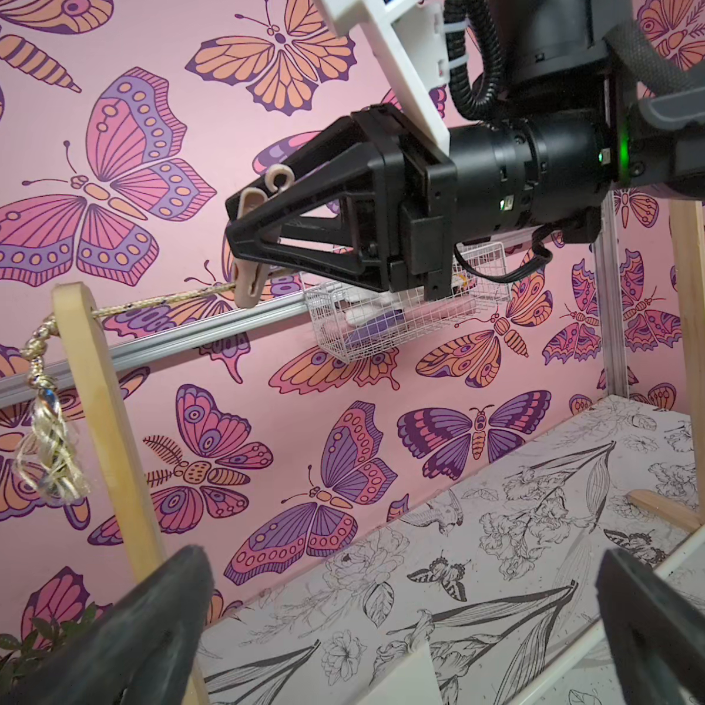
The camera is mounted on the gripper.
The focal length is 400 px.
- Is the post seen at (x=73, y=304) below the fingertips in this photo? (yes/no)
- no
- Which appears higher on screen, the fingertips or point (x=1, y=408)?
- point (x=1, y=408)
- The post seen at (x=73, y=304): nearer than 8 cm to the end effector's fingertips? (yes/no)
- no
